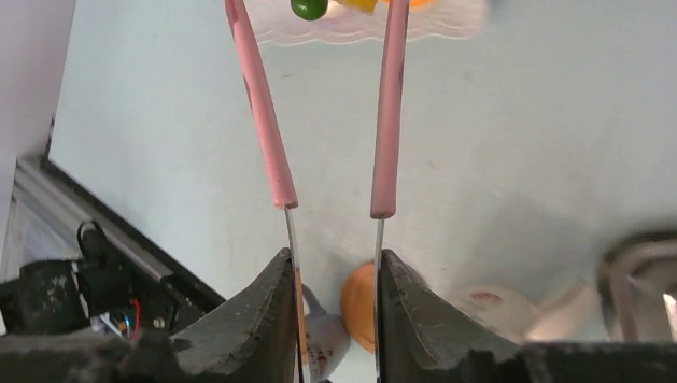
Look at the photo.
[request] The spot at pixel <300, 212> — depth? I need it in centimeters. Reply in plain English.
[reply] From the lens, the spot at pixel <300, 212> is about 46.6 cm away.
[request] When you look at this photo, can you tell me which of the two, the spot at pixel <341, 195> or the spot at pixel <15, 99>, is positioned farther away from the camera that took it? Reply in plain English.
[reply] Between the spot at pixel <341, 195> and the spot at pixel <15, 99>, the one lying at greater depth is the spot at pixel <15, 99>.
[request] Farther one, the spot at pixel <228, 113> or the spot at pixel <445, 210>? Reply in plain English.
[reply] From the camera's viewpoint, the farther of the spot at pixel <228, 113> and the spot at pixel <445, 210> is the spot at pixel <228, 113>.
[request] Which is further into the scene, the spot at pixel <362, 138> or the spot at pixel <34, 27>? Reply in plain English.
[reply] In terms of distance to the camera, between the spot at pixel <362, 138> and the spot at pixel <34, 27> the larger belongs to the spot at pixel <34, 27>.
